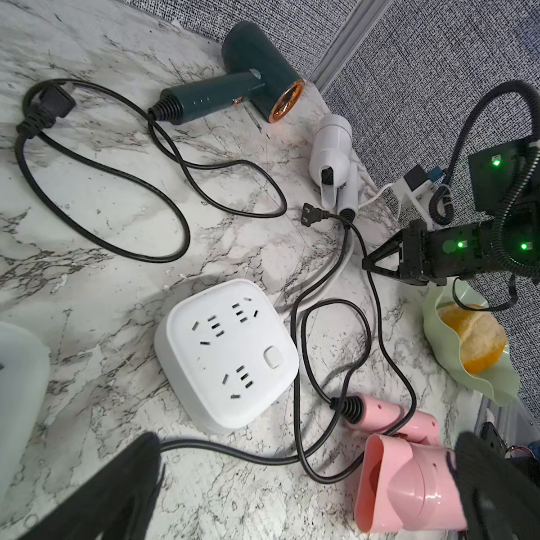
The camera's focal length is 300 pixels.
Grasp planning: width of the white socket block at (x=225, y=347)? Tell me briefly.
Maybe 9.7 centimeters.
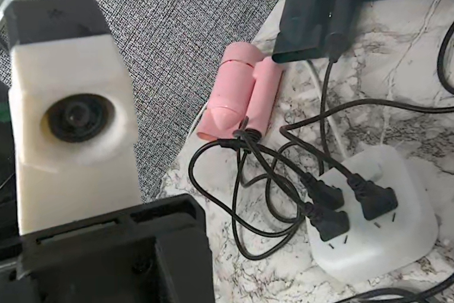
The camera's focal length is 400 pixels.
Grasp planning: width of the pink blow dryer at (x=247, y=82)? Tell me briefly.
Maybe 9.4 centimeters.
